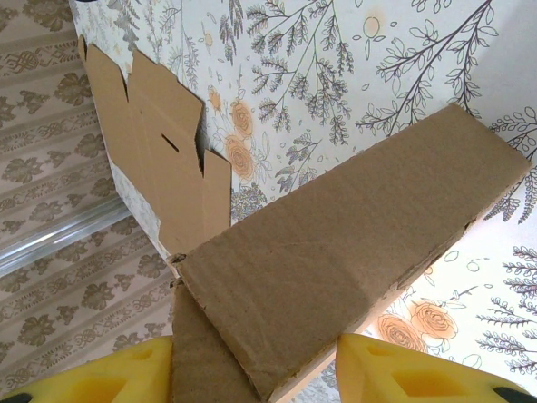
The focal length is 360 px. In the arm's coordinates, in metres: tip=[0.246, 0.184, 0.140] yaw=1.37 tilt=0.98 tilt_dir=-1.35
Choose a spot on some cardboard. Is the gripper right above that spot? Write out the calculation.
Cardboard: pixel (327, 245)
Where the gripper would land: (504, 168)
Error right in the image ≈ -0.007 m
Error up in the image ≈ 0.015 m, ignoring height (the point only appears below the landing spot because of the viewpoint)
Image right, in the arm's axes = (cos(yaw), sin(yaw)) = (cos(1.37), sin(1.37)) = (0.199, 0.980)
Image up, in the arm's axes = (-sin(yaw), cos(yaw)) = (-0.980, 0.199)
Move = error right · image right + error up · image up = -0.007 · (0.199, 0.980) + 0.015 · (-0.980, 0.199) = (-0.016, -0.004) m
Goal = tip + move = (0.246, 0.184) + (-0.016, -0.004) = (0.230, 0.180) m
Length of the move = √((-0.016)² + (-0.004)²) = 0.016 m
Lined up (within 0.02 m)? 0.016 < 0.02, so yes
